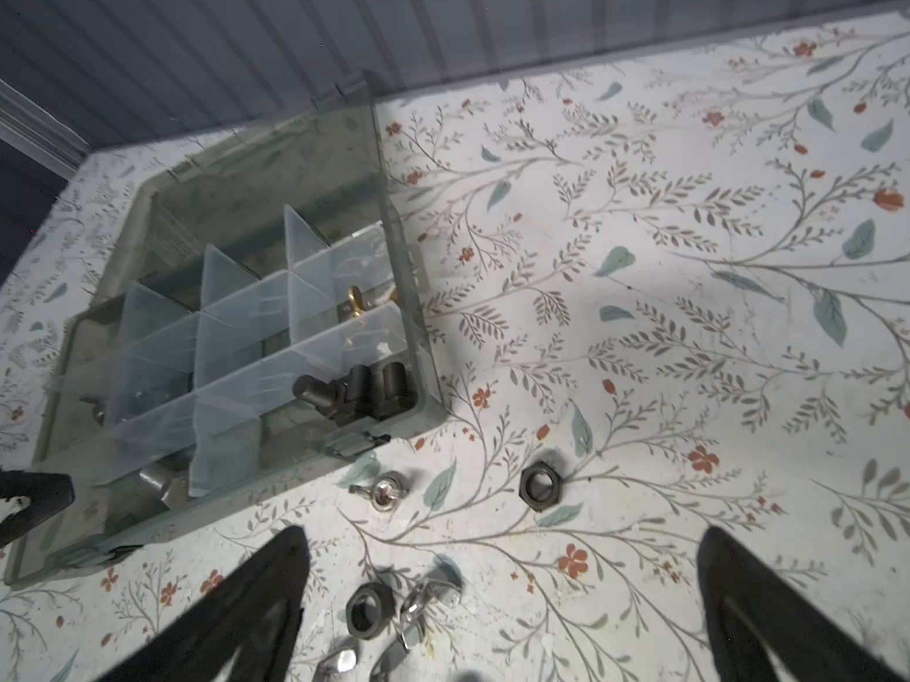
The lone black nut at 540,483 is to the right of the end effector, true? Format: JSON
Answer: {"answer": true}
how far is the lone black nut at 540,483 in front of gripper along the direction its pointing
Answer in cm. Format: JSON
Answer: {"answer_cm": 11.2}
